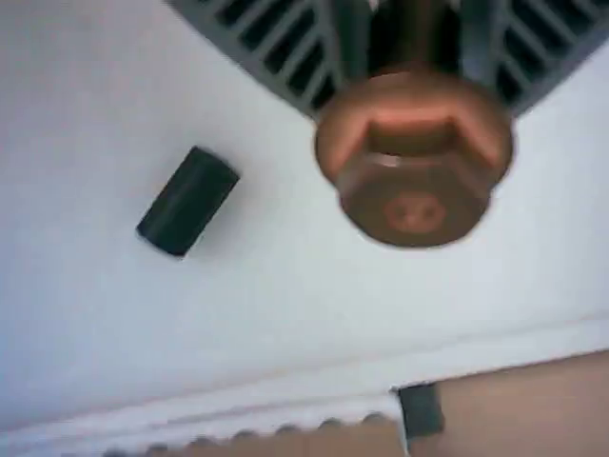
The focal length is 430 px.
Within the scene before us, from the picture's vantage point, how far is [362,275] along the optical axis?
29.4 cm

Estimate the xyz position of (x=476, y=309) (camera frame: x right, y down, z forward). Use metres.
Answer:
(0.121, 0.058, 0.290)

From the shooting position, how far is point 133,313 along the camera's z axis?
0.294 metres

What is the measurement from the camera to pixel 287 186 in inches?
11.85

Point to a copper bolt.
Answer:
(414, 157)

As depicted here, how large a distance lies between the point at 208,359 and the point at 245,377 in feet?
0.091

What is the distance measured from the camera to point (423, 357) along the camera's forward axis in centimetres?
28.8

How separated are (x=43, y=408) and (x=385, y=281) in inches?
9.63

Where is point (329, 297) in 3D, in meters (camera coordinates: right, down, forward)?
(0.024, 0.051, 0.294)

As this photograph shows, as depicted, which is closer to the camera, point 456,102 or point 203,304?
point 456,102

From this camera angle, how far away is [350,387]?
287 mm

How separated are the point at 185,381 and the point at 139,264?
0.277ft

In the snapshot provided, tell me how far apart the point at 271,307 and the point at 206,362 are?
57 mm

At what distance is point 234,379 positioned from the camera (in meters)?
0.289

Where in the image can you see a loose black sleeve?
(187,200)

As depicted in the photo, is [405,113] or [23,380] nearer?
[405,113]

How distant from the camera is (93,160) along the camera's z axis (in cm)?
30.6

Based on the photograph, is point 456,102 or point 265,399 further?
point 265,399

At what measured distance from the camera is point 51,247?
0.986ft
